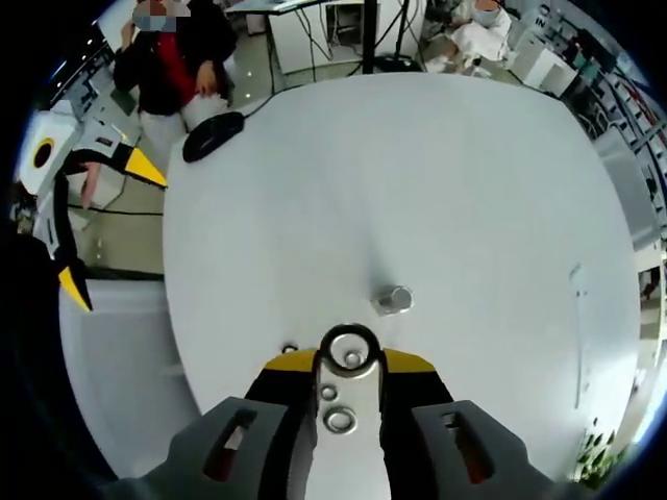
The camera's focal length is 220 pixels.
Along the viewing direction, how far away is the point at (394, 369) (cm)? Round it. From the viewpoint of this photo, the point at (394, 369) is 8 centimetres away.
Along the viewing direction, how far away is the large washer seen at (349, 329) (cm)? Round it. From the viewpoint of this photo, the large washer seen at (349, 329) is 13 centimetres away.
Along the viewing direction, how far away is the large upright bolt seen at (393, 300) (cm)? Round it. From the viewpoint of this photo, the large upright bolt seen at (393, 300) is 15 centimetres away.
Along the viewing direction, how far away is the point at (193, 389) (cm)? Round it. From the viewpoint of this photo, the point at (193, 389) is 20 centimetres away.
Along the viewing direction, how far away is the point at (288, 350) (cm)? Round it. From the viewpoint of this photo, the point at (288, 350) is 21 centimetres away.
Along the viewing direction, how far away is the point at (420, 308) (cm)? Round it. From the viewpoint of this photo, the point at (420, 308) is 21 centimetres away.
